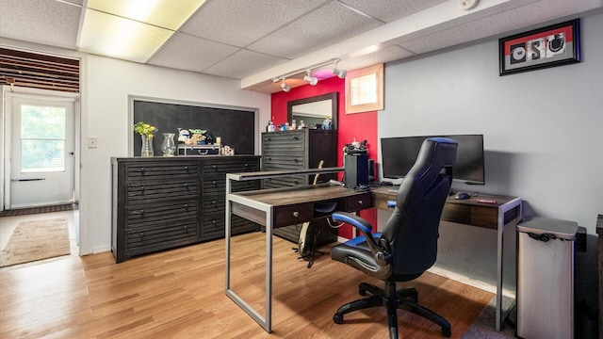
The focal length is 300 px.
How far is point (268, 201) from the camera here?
6.84ft

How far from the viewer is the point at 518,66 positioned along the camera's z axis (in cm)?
237

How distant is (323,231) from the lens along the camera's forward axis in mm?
3711

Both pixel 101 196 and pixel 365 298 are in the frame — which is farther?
pixel 101 196

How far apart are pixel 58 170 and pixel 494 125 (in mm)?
7666

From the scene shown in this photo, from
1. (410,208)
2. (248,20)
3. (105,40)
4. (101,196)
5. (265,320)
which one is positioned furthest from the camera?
(101,196)

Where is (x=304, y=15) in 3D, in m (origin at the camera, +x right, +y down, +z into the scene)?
(0.03, -1.25, 2.39)

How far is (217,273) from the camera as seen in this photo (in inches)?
114

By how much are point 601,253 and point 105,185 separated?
4.44m

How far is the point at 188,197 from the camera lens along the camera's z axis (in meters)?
3.66

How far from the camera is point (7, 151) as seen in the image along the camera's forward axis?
5.57m

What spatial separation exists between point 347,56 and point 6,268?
4038 millimetres

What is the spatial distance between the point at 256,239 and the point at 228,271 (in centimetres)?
153

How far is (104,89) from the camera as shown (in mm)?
3453

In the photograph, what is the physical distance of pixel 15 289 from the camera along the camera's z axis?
2.54 metres

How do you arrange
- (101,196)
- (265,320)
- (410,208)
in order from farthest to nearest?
1. (101,196)
2. (265,320)
3. (410,208)

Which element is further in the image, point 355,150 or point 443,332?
point 355,150

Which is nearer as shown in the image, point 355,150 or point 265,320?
point 265,320

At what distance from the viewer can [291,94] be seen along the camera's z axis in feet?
14.9

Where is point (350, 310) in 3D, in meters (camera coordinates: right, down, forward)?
(0.34, 0.99, 2.08)

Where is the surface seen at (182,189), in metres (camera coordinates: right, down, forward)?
(-1.46, 0.25, 3.61)

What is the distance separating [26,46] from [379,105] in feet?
12.3

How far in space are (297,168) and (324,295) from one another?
177 centimetres
